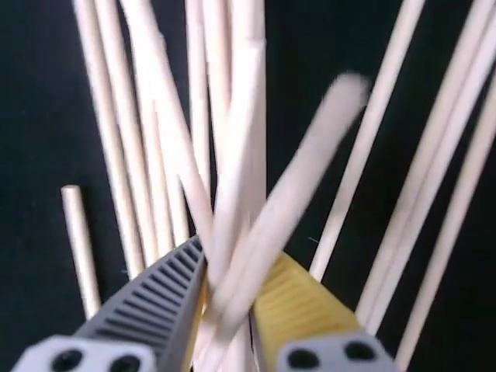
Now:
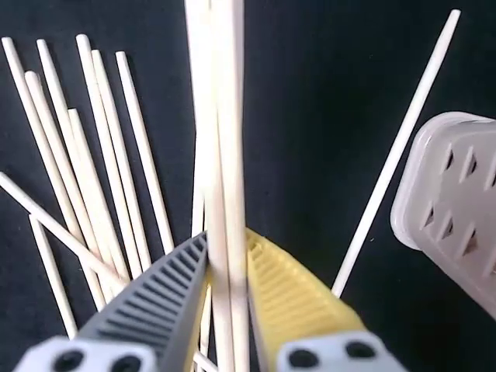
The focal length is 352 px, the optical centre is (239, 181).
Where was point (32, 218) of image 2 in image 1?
[65, 197]
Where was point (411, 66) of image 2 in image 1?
out of view
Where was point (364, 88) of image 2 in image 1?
out of view
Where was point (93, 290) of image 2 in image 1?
hidden
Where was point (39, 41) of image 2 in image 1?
out of view
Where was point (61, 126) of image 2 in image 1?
[137, 65]
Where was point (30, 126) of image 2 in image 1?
[84, 57]
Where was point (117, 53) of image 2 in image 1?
out of view
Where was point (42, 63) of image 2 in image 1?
out of view
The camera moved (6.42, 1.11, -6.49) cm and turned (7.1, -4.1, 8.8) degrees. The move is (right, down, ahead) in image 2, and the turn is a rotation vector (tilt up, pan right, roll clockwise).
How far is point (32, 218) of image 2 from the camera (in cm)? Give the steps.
Same point in image 1: (65, 197)
Lens distortion: small
Without the rotation = (65, 197) rotated by (-7.1, 4.1, -8.8) degrees = (100, 264)
Shift in x = 100 − 32 = 68 px
Pixels from centre = 100 − 239 = -139 px
Depth = (focal length × move right − pixels from centre × move ahead) ÷ shift = (352 × 6.42 − (-139) × (-6.49)) ÷ 68 = (2259.84 − 902.11) ÷ 68 = 1357.73 ÷ 68 = 20.0 cm
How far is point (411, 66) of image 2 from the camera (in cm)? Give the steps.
Same point in image 1: out of view, so can't triangulate
Depth ≈ 17.2 cm
